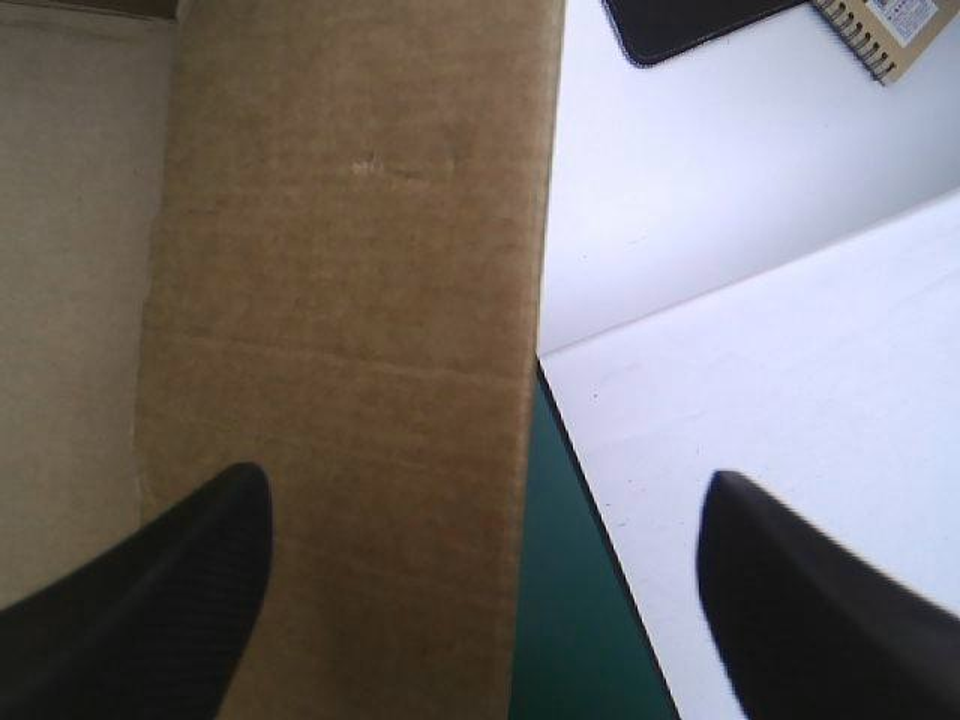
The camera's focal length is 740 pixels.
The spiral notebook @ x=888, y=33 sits 39.9 cm from the gripper's fingertips.
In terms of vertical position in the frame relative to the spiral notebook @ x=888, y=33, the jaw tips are further down.
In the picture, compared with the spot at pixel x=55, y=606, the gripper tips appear higher.
